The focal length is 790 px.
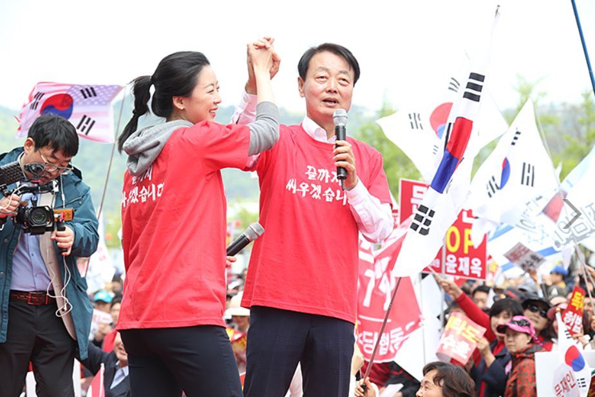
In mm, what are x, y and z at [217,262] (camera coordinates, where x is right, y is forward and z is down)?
(-322, 3172, 257)

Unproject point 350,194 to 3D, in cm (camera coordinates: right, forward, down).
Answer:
(24, 362, -2)

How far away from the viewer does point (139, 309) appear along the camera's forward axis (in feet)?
10.2

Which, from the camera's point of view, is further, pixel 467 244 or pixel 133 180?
pixel 467 244

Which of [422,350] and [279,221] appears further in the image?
[422,350]

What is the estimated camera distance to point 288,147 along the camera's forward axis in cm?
385

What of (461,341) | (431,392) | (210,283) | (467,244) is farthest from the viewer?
(467,244)

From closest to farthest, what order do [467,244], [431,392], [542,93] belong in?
1. [431,392]
2. [467,244]
3. [542,93]

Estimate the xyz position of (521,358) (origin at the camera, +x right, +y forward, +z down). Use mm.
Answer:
(1745, 6148, 1244)

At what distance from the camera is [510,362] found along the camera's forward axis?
6.49m

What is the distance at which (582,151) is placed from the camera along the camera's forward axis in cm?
3666

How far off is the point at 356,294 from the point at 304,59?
4.04 feet

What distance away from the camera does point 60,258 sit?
433cm

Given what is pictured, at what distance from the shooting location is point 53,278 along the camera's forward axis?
13.9 ft

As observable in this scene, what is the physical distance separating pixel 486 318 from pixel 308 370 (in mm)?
4215

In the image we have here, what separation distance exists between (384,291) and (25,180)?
3.56m

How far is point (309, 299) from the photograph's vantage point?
3615 mm

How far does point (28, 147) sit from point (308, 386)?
2052 millimetres

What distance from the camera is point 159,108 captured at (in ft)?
11.3

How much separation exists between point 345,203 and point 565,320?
3.55 metres

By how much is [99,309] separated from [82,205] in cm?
646

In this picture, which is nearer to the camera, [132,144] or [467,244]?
[132,144]

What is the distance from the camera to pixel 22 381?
4.25m
